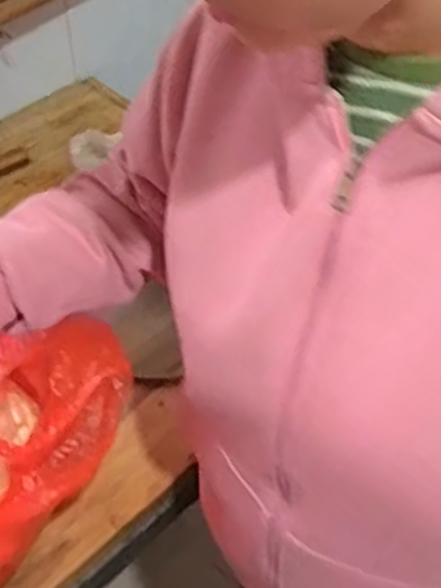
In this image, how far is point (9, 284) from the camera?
0.605 metres

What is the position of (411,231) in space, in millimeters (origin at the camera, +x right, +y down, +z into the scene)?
(103, -35, 419)

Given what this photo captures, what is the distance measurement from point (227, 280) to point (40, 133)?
83.0cm

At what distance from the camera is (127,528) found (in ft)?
2.607

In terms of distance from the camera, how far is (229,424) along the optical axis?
53.9 centimetres

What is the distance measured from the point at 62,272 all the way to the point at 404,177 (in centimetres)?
31.6

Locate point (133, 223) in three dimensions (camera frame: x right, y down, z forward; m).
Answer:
(-0.077, -0.063, 0.657)

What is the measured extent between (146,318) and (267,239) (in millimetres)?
507

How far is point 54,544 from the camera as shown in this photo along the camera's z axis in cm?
77.1

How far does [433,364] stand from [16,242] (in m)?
0.343

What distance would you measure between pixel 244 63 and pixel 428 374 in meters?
0.224

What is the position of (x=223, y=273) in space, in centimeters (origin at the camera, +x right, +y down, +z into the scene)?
(0.2, -1.5, 50.7)

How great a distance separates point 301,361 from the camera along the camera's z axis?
0.469 meters

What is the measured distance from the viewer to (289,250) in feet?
1.530

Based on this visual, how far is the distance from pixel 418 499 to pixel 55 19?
1.035 metres

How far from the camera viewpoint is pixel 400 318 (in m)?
0.430

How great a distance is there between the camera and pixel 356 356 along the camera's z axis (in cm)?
44.7

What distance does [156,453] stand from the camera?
83.0 centimetres
